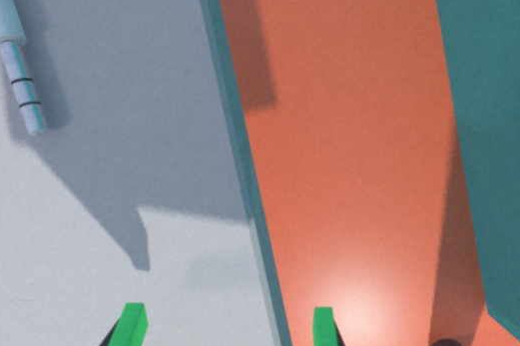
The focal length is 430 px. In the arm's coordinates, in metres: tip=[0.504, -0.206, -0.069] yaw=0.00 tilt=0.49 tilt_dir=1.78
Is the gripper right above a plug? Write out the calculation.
Plug: pixel (10, 46)
Where the gripper would land: (238, 303)
Offset right in the image ≈ -0.071 m
Offset up in the image ≈ 0.081 m
Image right, in the arm's axes = (cos(yaw), sin(yaw)) = (cos(0.00), sin(0.00)) = (1.000, 0.000)
Image up, in the arm's axes = (-sin(yaw), cos(yaw)) = (0.000, 1.000)
Move = offset right × image right + offset up × image up = -0.071 × (1.000, 0.000) + 0.081 × (0.000, 1.000) = (-0.071, 0.081) m
Goal = tip + move = (0.504, -0.206) + (-0.071, 0.081) = (0.433, -0.125) m
Length of the move = √((-0.071)² + 0.081²) = 0.108 m
Lined up (within 0.02 m)? 0.108 ≥ 0.02, so no
